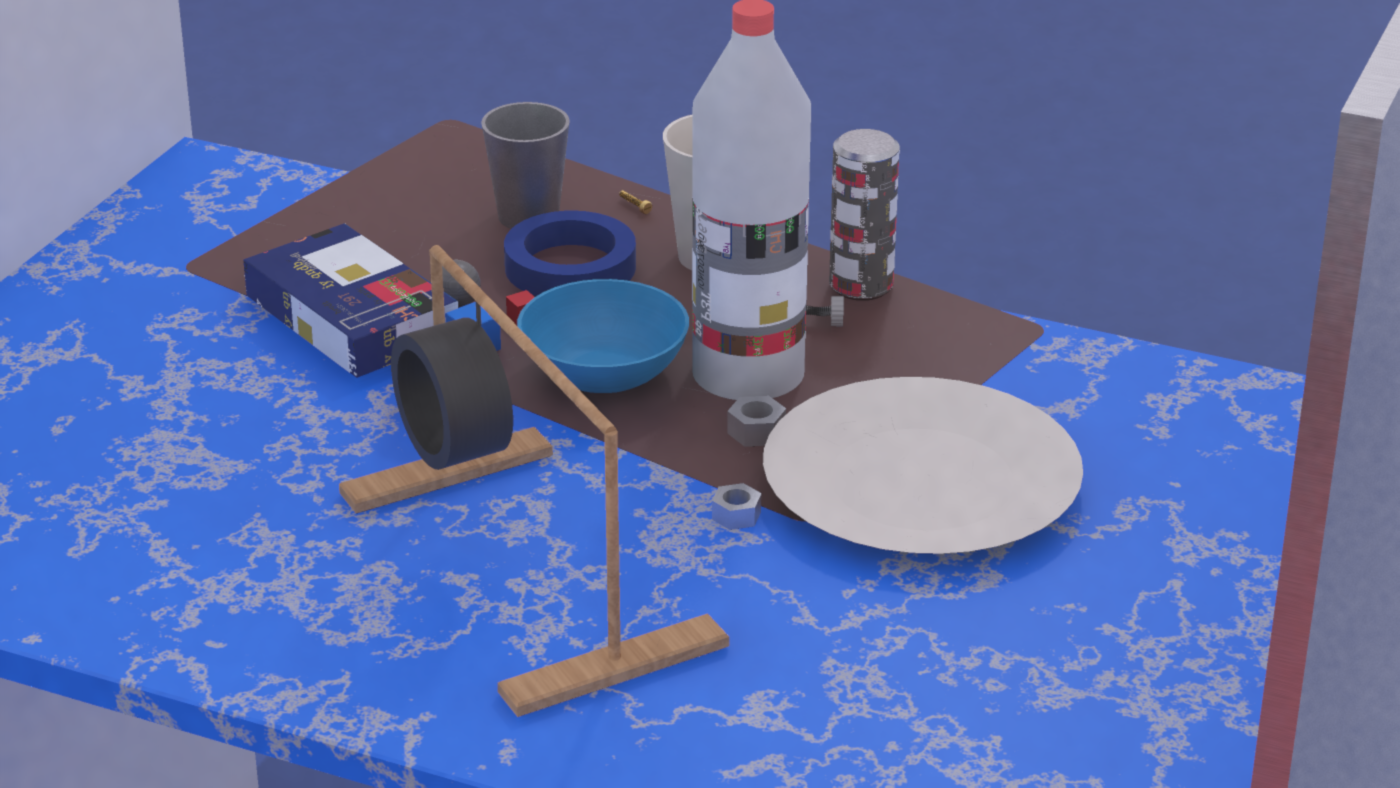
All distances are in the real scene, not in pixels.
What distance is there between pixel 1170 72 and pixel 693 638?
8.887 feet

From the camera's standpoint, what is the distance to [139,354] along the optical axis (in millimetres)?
2296

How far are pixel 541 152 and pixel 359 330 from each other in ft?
0.848

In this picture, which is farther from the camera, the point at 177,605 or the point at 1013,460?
the point at 1013,460

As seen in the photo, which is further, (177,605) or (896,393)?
(896,393)

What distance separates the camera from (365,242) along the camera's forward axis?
237.7 centimetres

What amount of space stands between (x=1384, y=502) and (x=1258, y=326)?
214.3 cm

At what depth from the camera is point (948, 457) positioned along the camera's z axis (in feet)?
7.104

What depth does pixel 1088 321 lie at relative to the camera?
12.617ft

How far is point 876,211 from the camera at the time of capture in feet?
7.618

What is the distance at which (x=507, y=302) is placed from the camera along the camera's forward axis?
2.336m

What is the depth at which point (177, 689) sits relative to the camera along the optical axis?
76.12 inches

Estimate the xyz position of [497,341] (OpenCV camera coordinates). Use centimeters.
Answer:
(-16.0, -4.2, 229.6)

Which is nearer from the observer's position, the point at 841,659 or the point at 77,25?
the point at 841,659

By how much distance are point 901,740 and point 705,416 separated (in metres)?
0.411

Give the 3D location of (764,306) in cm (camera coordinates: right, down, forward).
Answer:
(4.9, -6.6, 219.6)

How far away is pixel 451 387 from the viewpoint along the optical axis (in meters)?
1.973
